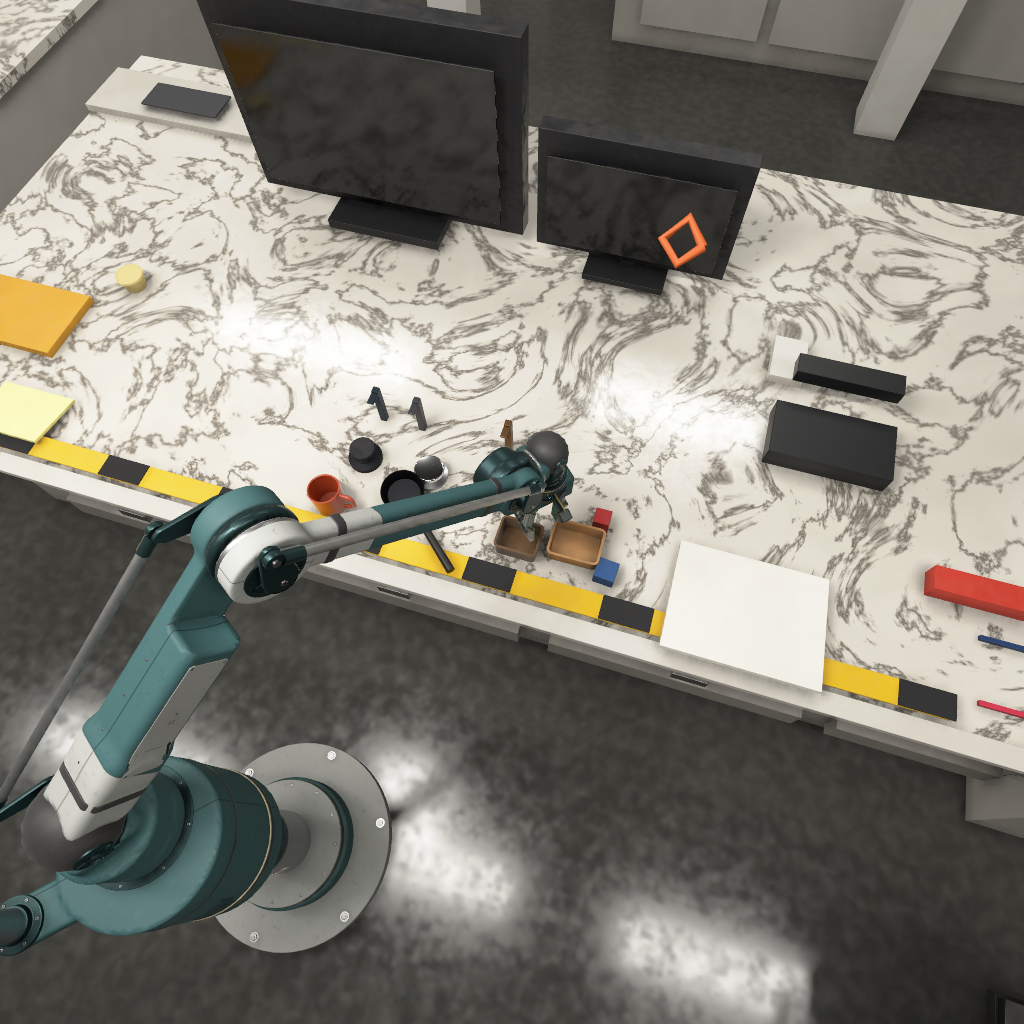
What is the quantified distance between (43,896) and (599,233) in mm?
1917

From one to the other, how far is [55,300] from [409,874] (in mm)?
1990

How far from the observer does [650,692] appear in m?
2.236

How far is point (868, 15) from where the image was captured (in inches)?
130.76

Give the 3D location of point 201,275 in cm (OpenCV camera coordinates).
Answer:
(-94.4, -71.9, 207.1)

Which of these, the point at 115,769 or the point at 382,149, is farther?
the point at 382,149

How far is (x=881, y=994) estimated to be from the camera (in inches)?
73.53

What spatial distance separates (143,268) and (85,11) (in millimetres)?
1552

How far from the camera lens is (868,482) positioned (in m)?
1.686

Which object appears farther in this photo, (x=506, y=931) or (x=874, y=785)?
(x=874, y=785)

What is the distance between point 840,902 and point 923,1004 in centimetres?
29.7

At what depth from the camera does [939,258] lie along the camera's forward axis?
2040 millimetres

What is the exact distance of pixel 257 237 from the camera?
2137 mm

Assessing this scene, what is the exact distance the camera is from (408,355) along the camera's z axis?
1921mm

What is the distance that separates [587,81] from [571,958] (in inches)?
156.08

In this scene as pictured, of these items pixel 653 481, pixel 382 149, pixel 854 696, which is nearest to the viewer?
pixel 854 696

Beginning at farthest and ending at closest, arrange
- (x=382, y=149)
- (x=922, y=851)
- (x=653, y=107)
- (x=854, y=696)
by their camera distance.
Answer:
(x=653, y=107), (x=922, y=851), (x=382, y=149), (x=854, y=696)

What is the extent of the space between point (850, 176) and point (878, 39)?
0.772 meters

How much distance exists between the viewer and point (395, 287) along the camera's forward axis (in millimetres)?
2034

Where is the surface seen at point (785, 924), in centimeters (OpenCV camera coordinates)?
(78.0, 117.7, 194.4)

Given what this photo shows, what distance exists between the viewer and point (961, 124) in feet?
11.258

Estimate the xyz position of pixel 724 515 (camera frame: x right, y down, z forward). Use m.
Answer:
(0.525, 0.009, 1.684)

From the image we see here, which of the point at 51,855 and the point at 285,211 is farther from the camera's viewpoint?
the point at 285,211
